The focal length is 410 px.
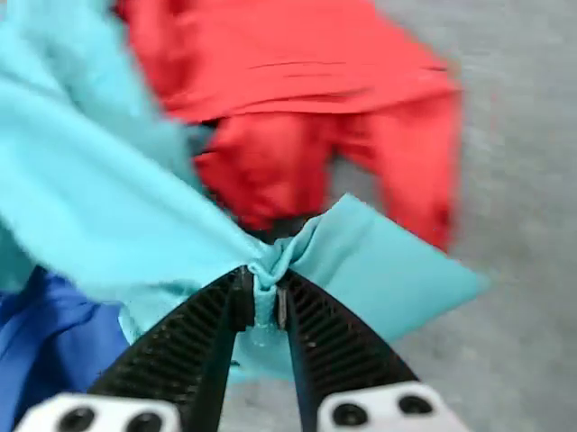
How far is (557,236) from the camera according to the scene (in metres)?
0.23

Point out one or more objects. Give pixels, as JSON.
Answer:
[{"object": "teal shirt", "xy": [108, 207]}]

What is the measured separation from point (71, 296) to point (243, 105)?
0.16m

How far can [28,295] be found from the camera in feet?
0.86

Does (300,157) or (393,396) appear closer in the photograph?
(393,396)

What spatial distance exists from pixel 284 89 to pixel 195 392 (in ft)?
0.59

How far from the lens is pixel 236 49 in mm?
244

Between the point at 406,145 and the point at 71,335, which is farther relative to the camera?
the point at 71,335

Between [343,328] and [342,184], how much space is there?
0.16 meters

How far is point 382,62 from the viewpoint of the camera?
9.12 inches

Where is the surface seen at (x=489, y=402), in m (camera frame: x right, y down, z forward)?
(0.120, 0.108, 0.232)

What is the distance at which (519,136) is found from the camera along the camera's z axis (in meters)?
0.24

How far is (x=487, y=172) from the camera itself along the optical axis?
23.9 centimetres

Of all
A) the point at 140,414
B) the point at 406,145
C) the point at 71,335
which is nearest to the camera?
the point at 140,414

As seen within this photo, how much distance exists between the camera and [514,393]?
0.23 meters

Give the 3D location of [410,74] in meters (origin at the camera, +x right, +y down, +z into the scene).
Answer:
(0.073, -0.075, 0.227)

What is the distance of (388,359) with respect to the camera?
3.42 inches

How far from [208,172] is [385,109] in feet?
0.34
